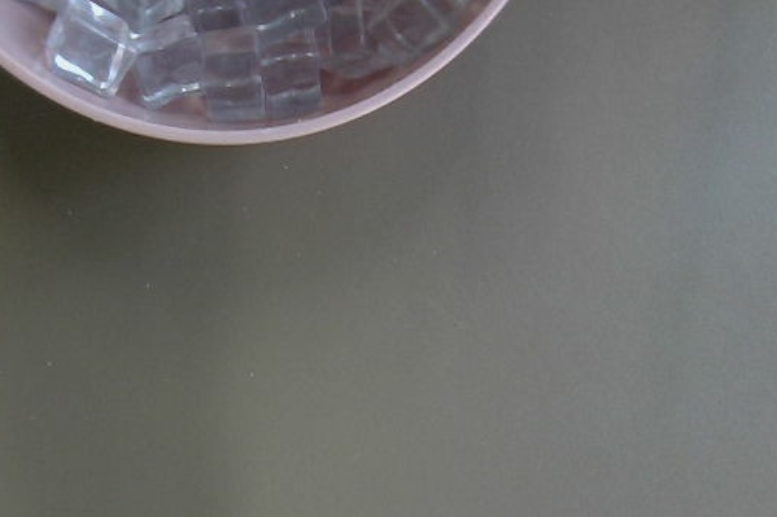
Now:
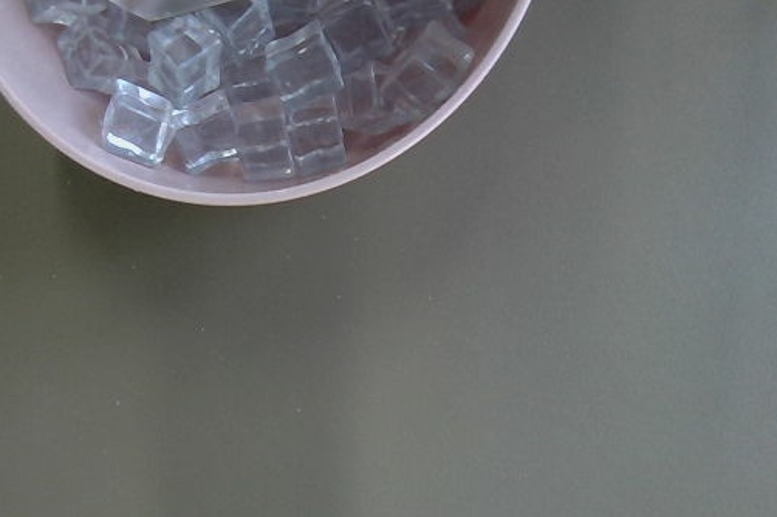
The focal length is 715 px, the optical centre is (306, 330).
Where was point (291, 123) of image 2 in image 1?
[266, 57]
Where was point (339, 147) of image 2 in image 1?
[315, 89]
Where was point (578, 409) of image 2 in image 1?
[538, 378]
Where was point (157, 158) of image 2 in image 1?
[110, 88]
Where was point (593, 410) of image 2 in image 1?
[553, 379]
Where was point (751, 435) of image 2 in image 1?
[700, 406]
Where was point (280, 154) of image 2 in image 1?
[249, 92]
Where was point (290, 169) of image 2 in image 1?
[259, 110]
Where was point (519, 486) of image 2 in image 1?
[476, 455]
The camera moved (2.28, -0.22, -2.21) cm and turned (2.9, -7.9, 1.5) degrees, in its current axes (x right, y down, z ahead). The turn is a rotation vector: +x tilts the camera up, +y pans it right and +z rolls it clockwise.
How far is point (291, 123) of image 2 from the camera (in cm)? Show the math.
In image 1: (266, 57)
Lens distortion: small
Corrected for the turn = (266, 57) rotated by (-2.9, 7.9, -1.5) degrees = (358, 97)
Disparity in x = 358 - 291 = 67 px
Pixels from centre = 358 - 306 = 52 px
Depth = (focal length * move right - pixels from centre * move ahead) / disparity = (715 * 2.28 - 52 * (-2.21)) / 67 = (1630.2 - (-114.92)) / 67 = 1745.12 / 67 = 26.0 cm
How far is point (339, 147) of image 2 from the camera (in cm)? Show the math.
In image 1: (315, 89)
Lens distortion: small
Corrected for the turn = (315, 89) rotated by (-2.9, 7.9, -1.5) degrees = (408, 125)
Disparity in x = 408 - 339 = 69 px
Pixels from centre = 408 - 306 = 102 px
Depth = (focal length * move right - pixels from centre * move ahead) / disparity = (715 * 2.28 - 102 * (-2.21)) / 69 = (1630.2 - (-225.42)) / 69 = 1855.62 / 69 = 26.9 cm
